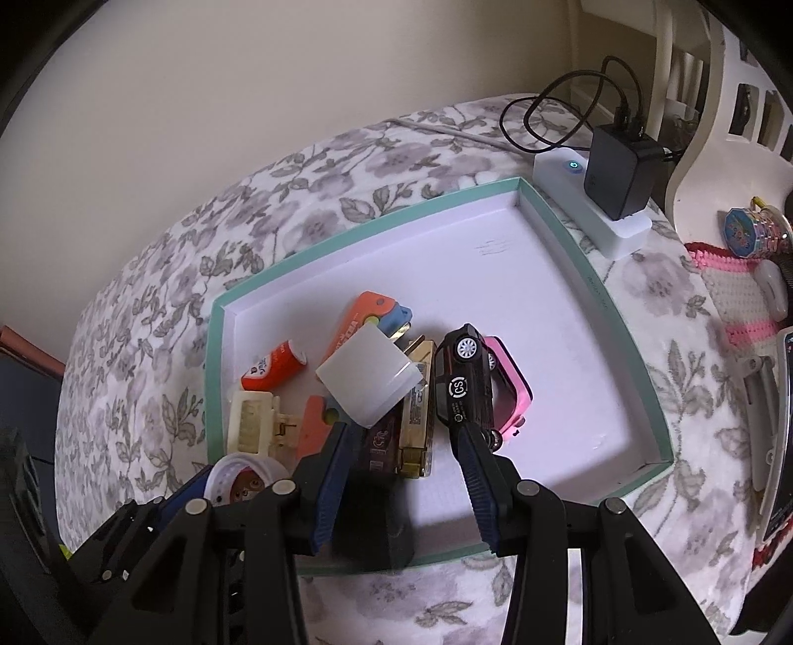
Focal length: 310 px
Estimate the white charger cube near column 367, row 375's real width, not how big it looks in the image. 41mm
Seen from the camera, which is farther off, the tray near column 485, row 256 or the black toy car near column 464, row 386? the tray
